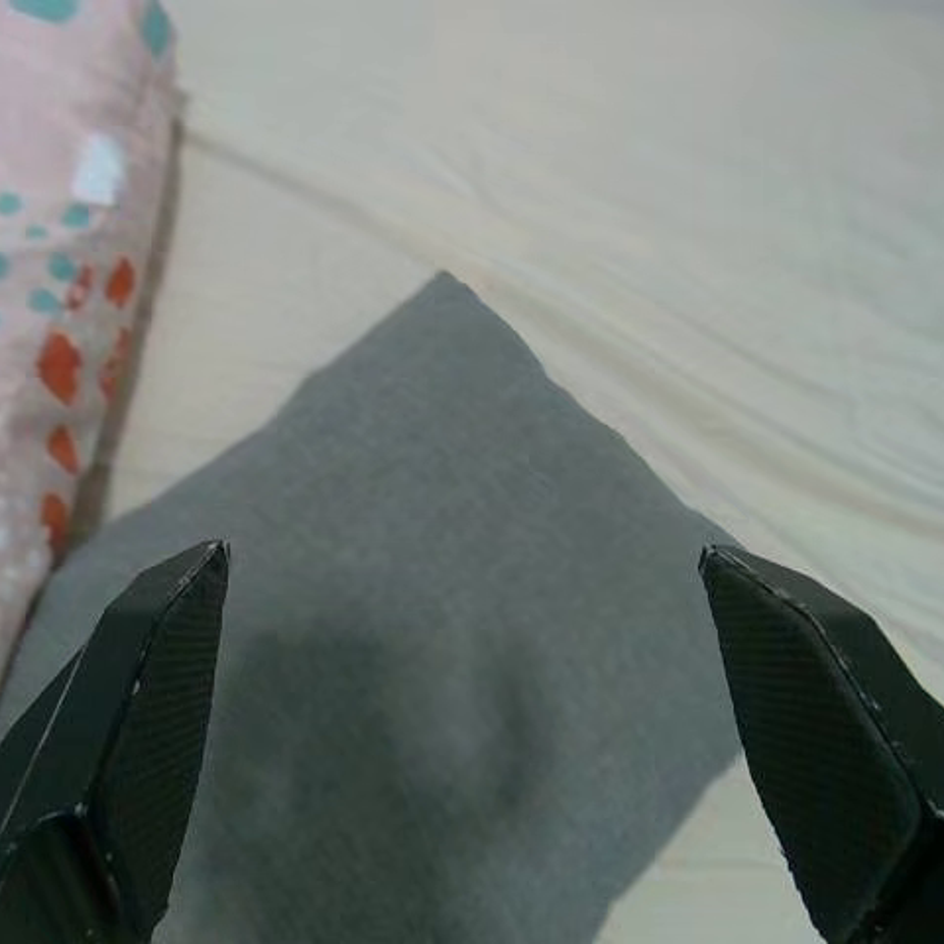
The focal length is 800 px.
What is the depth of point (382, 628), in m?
0.27
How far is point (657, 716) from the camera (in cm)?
27.1
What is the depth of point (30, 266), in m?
0.33
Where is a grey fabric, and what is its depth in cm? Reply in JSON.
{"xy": [471, 722], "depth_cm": 25.5}
